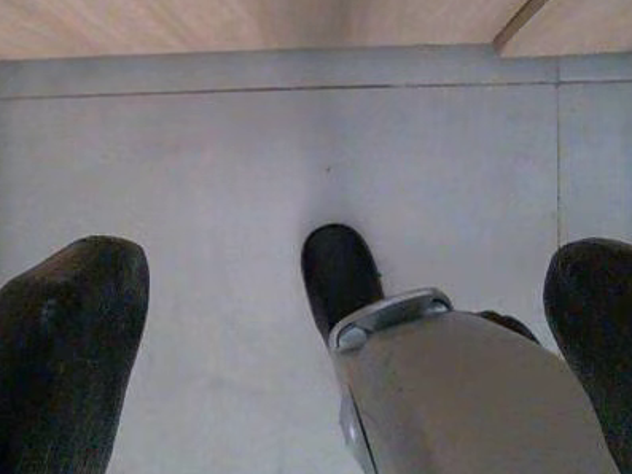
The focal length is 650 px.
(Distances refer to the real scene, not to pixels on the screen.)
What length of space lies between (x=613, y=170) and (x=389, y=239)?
227 millimetres

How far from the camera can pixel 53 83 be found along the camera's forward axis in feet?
2.081

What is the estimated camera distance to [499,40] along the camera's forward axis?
1.884ft

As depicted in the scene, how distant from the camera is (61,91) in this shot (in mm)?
636

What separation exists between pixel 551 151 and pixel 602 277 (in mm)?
578

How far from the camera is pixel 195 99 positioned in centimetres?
63.2

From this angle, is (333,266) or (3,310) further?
(333,266)

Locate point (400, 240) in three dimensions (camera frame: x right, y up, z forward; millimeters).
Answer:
(82, -4, 639)

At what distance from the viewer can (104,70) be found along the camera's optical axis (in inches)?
24.89

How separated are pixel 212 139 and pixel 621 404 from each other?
582 millimetres

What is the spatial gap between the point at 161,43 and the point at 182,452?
40.2 centimetres

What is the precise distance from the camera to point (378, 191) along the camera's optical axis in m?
0.636

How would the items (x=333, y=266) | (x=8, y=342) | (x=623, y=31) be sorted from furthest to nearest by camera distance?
(x=333, y=266)
(x=623, y=31)
(x=8, y=342)

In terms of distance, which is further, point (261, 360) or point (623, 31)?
point (261, 360)

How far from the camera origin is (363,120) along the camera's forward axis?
0.630 m

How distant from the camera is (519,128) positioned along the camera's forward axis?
62.6 centimetres

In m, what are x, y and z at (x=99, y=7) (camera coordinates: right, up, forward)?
(-0.152, 0.161, 0.446)

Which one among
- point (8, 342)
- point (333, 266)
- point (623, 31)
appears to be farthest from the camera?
point (333, 266)

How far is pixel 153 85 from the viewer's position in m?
0.632

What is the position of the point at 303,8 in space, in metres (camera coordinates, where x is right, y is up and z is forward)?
(-0.010, 0.167, 0.468)

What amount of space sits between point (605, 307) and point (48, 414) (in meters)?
0.069

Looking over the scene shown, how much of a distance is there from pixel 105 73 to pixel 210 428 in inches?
14.59
